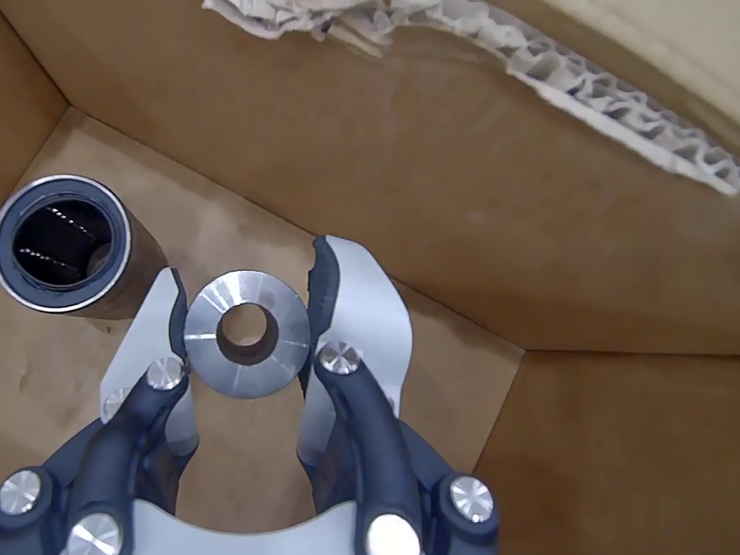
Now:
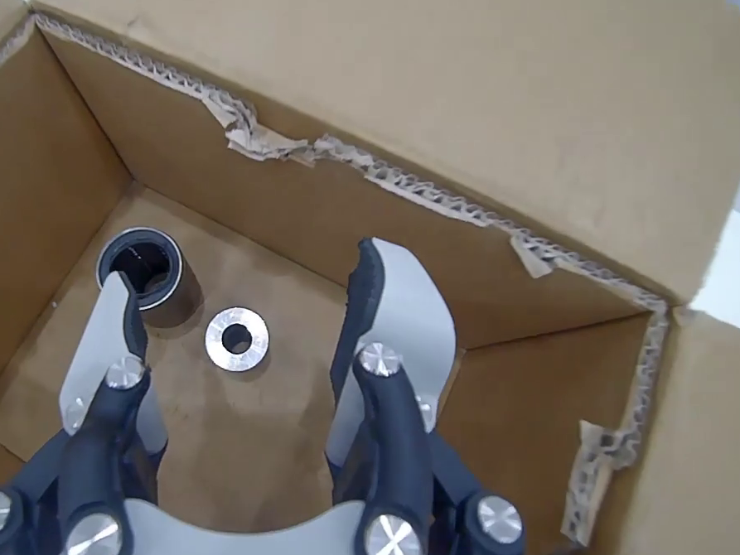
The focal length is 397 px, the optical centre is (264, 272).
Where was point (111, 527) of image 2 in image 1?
on the gripper
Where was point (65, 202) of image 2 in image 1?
out of view
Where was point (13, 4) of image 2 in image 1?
out of view
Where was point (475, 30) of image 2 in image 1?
out of view
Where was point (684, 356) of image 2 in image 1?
out of view
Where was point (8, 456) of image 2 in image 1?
out of view
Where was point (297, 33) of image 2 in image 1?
out of view
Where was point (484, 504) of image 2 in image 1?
on the gripper
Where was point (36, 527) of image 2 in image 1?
on the gripper
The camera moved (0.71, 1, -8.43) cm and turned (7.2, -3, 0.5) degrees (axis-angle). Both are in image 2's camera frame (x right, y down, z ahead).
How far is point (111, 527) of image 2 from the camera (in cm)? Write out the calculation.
In image 1: it moves with the camera, so can't triangulate
Estimated depth ≈ 5.8 cm
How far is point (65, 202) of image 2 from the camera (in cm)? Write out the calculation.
In image 1: out of view, so can't triangulate
Estimated depth ≈ 26.0 cm
